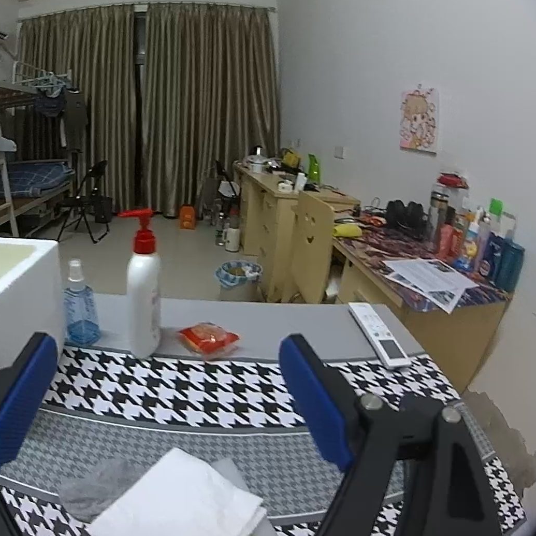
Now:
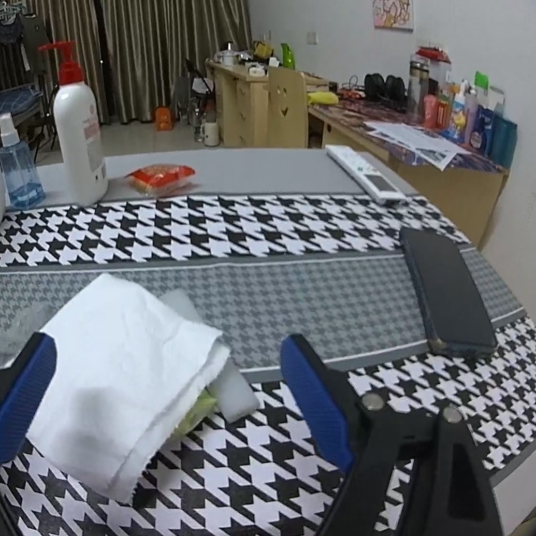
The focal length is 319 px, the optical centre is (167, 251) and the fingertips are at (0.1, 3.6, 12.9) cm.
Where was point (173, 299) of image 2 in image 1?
[224, 466]
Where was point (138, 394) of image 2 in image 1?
out of view
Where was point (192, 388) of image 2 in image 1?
[242, 535]
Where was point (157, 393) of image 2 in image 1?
out of view
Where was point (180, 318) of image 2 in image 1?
[234, 487]
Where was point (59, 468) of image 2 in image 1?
out of view
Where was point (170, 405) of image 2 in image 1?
out of view
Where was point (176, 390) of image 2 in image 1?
out of view
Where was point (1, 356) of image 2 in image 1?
[88, 499]
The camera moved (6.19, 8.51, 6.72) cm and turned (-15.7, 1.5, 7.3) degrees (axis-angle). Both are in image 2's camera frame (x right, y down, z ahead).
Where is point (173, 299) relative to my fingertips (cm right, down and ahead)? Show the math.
Same point in image 1: (224, 466)
Lens distortion: too large to triangulate
Depth ≈ 22.2 cm
Right of the camera = (x - centre x) × depth / focal length = (173 - 167) × 22.2 / 319 = 0.4 cm
Down from the camera = (y - centre y) × depth / focal length = (299 - 251) × 22.2 / 319 = 3.3 cm
Offset = (right, down, depth) - fingertips = (0.4, 3.3, 22.2) - (0.1, 3.6, 12.9) = (0.3, -0.3, 9.3) cm
If I closed now, would that point be between the fingertips? no
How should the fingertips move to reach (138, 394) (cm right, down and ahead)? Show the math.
Same point in image 1: out of view, so can't triangulate
Depth ≈ 13.5 cm
Right of the camera ≈ -1.3 cm
Down from the camera ≈ 6.6 cm
Offset = (right, down, depth) - fingertips = (-1.3, 6.6, 13.5) - (0.1, 3.6, 12.9) = (-1.4, 3.0, 0.6) cm
If I closed now, would that point be between the fingertips? no
